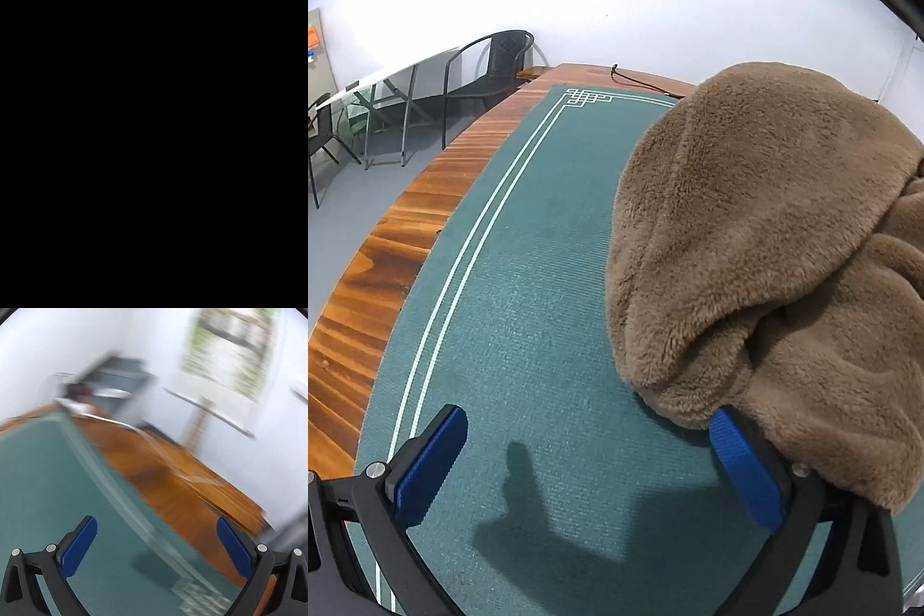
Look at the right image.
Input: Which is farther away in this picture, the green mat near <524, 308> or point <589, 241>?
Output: Point <589, 241>.
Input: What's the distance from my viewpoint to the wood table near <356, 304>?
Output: Roughly 0.148 m.
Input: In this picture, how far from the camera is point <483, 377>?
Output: Roughly 0.139 m.
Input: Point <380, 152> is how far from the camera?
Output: Roughly 1.399 m.
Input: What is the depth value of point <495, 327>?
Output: Roughly 0.155 m.
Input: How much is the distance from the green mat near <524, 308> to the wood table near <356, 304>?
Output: Roughly 0.135 m.
